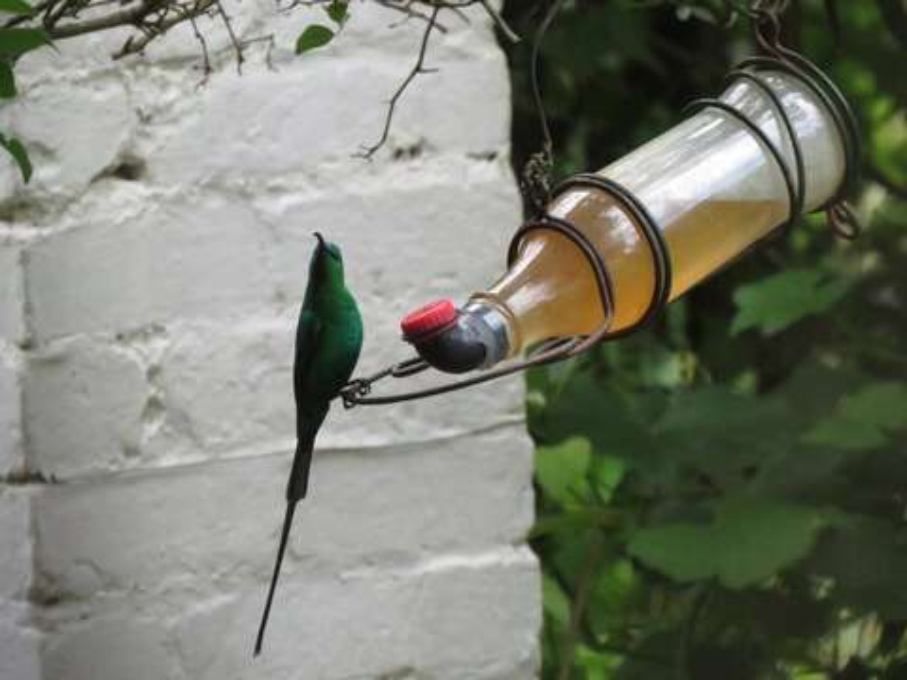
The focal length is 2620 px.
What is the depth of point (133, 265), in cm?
180.4
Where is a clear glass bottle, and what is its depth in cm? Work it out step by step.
Location: (681, 201)
Opposite edges: (435, 363), (828, 114)
Size in pixels = sqrt((828 - 435)^2 + (363 - 114)^2) = 465 px
True size ≈ 25.9 cm
Depth = focal length * true size / size in pixels = 2620 * 25.9 / 465 = 145.9 cm
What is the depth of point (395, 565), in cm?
191.8
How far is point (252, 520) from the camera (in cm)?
185.7
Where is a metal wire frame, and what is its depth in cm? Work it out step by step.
Location: (650, 225)
Opposite edges: (348, 407), (843, 97)
Size in pixels = sqrt((843 - 348)^2 + (407 - 97)^2) = 584 px
True size ≈ 33.7 cm
Depth = focal length * true size / size in pixels = 2620 * 33.7 / 584 = 151.2 cm
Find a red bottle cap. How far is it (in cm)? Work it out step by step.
Location: (427, 318)
Opposite edges: (401, 329), (456, 308)
Size in pixels = sqrt((456 - 401)^2 + (329 - 308)^2) = 59 px
True size ≈ 2.9 cm
Depth = focal length * true size / size in pixels = 2620 * 2.9 / 59 = 128.8 cm
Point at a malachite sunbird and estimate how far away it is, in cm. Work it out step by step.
Location: (316, 373)
Opposite edges: (259, 652), (339, 248)
Size in pixels = sqrt((339 - 259)^2 + (652 - 248)^2) = 412 px
True size ≈ 21.4 cm
Depth = focal length * true size / size in pixels = 2620 * 21.4 / 412 = 136.1 cm
